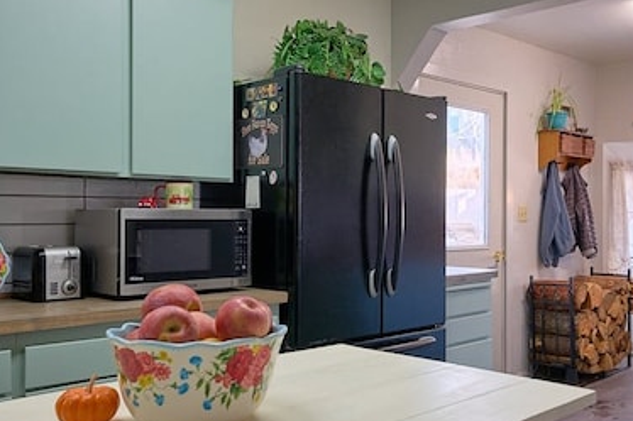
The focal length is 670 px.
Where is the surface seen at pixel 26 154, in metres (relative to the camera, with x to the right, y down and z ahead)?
(-0.96, -0.19, 2.41)

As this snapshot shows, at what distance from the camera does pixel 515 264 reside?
4.92m

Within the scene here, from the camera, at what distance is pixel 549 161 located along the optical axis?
16.8 feet

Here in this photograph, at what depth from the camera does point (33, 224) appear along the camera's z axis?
272 centimetres

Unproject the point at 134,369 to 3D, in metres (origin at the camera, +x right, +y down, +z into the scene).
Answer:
(-0.26, 0.23, 1.01)

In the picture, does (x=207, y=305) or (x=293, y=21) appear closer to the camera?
(x=207, y=305)

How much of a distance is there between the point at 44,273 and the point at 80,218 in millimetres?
345

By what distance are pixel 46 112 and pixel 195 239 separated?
68 centimetres

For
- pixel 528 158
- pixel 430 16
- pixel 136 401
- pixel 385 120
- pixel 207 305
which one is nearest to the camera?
pixel 136 401

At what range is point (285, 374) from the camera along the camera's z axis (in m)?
1.42

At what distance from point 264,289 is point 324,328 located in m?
0.29

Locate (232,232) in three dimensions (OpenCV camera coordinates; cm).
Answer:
(-33, 9, 275)

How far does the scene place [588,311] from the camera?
4.70m

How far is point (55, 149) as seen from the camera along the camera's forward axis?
8.08 feet

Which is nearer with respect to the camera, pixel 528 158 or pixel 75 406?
pixel 75 406

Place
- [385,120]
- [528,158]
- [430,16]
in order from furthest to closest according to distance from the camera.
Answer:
[528,158]
[430,16]
[385,120]

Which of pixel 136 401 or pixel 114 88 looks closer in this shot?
pixel 136 401

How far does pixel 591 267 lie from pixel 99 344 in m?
4.63

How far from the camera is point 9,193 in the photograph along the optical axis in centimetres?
267

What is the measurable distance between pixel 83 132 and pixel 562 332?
3626mm

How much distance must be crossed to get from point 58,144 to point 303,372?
1.46 meters

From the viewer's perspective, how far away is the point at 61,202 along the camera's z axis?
279cm

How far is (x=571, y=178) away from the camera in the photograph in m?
5.35
